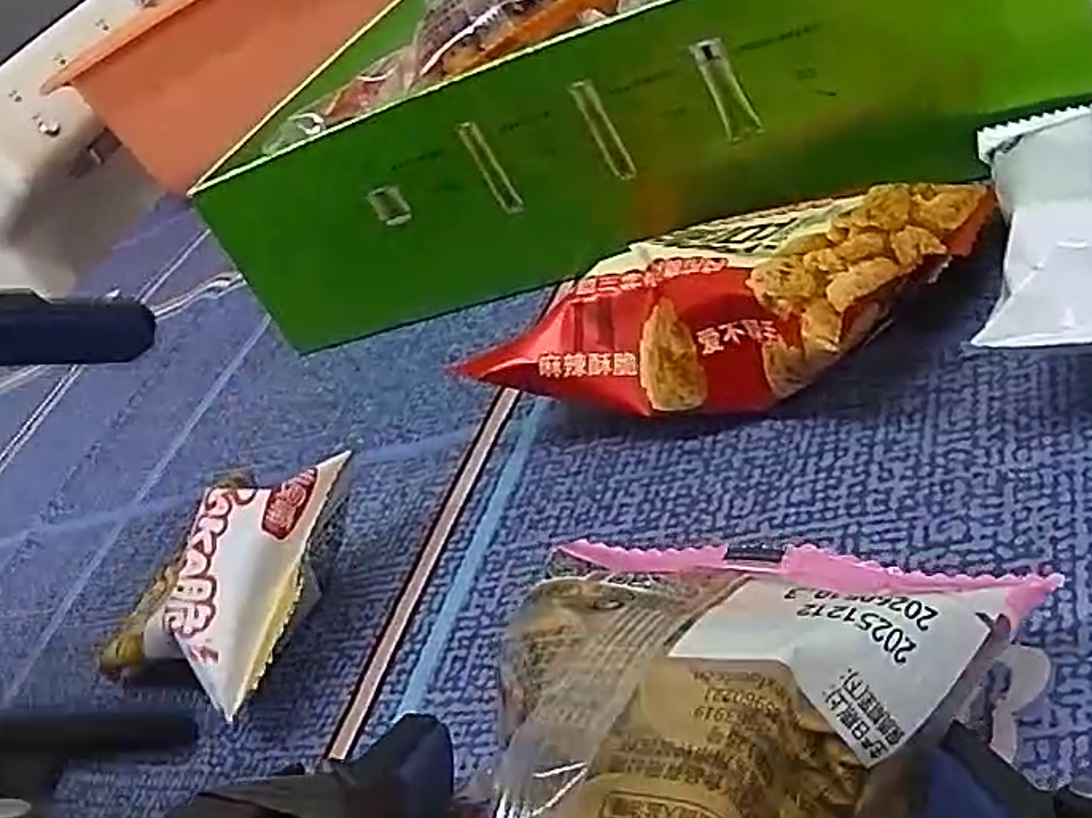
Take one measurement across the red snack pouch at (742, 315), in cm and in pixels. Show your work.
Real size ≈ 10.5 cm
Endpoints: (471, 379), (951, 266)
Size in pixels = √((951 - 471)² + (379 - 266)²) = 493 px
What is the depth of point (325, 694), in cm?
23.8
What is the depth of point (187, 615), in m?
0.23
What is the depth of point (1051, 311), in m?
0.19
